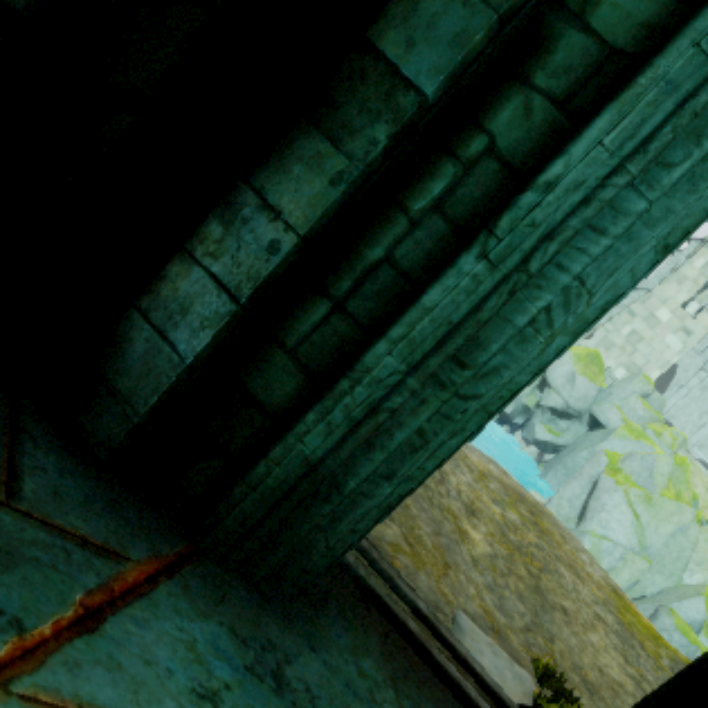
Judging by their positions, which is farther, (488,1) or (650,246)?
(650,246)

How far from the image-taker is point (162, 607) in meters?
2.60

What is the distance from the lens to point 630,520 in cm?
3403

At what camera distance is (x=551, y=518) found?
52.2 ft

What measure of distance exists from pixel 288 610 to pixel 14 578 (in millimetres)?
1372

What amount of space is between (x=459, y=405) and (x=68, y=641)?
1723 millimetres

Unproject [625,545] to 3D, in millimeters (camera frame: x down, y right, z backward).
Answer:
(8966, 12648, -33743)

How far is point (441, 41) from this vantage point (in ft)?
8.68

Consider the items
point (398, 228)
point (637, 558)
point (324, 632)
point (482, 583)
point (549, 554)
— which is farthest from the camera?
point (637, 558)

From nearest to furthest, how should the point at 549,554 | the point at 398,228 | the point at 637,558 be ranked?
the point at 398,228, the point at 549,554, the point at 637,558

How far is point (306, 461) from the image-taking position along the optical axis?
2981 mm

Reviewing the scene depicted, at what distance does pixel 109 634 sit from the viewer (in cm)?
230

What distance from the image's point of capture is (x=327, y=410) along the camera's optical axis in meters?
2.88

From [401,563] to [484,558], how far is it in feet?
10.2

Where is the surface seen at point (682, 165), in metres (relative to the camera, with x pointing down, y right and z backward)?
(-0.68, 1.19, -2.72)

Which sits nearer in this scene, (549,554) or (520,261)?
(520,261)

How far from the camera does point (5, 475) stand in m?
2.51

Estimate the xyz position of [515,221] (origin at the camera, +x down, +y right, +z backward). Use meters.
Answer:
(-0.48, 0.59, -2.69)

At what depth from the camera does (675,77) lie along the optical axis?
2583mm

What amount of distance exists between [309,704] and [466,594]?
5.61 m

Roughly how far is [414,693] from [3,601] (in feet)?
7.11

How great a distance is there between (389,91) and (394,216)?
45 centimetres
